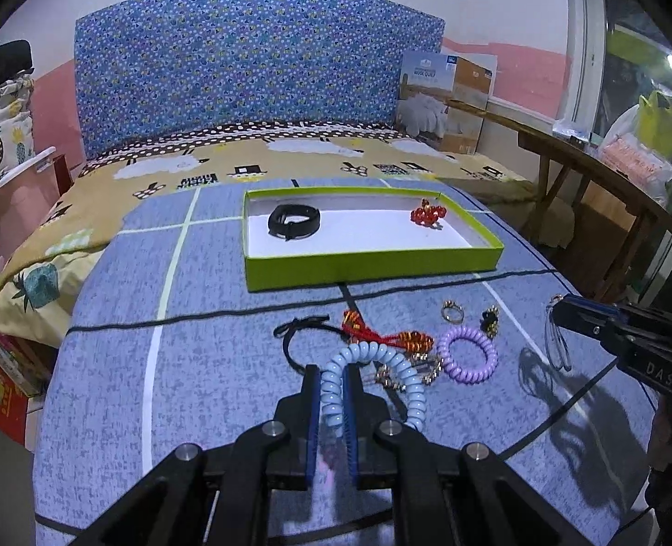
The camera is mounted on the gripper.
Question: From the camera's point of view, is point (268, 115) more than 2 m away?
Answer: No.

